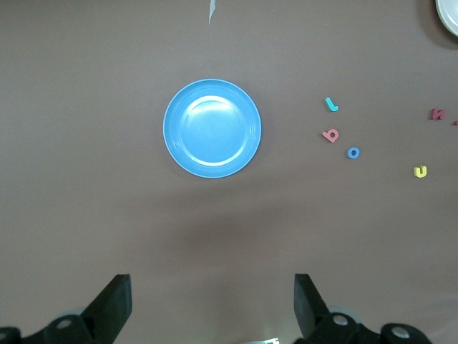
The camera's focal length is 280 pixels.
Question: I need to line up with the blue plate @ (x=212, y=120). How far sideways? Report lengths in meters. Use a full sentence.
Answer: Lining my fingers up with the blue plate @ (x=212, y=120) takes a sideways move of 0.030 m left.

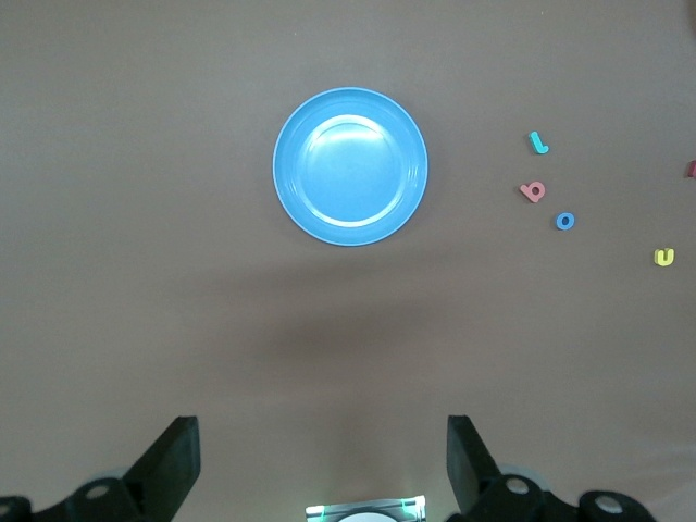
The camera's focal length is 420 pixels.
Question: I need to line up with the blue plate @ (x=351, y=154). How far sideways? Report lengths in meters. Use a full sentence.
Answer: Lining my fingers up with the blue plate @ (x=351, y=154) takes a sideways move of 0.010 m right.

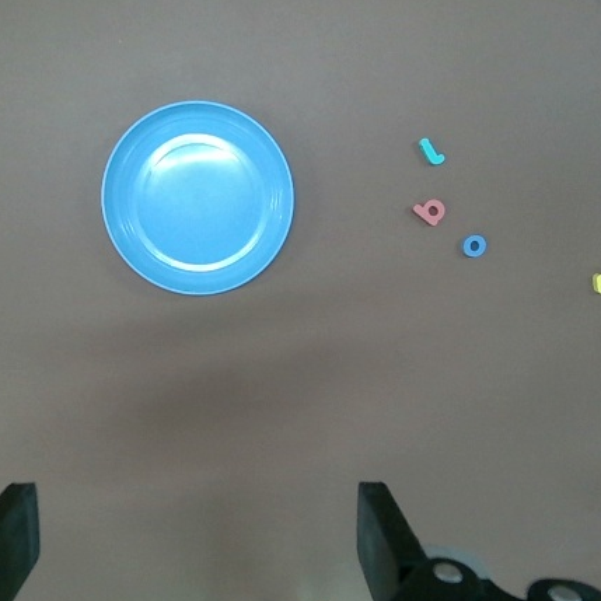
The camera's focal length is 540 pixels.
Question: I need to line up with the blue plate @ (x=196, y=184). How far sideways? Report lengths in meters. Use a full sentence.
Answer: Lining my fingers up with the blue plate @ (x=196, y=184) takes a sideways move of 0.030 m left.

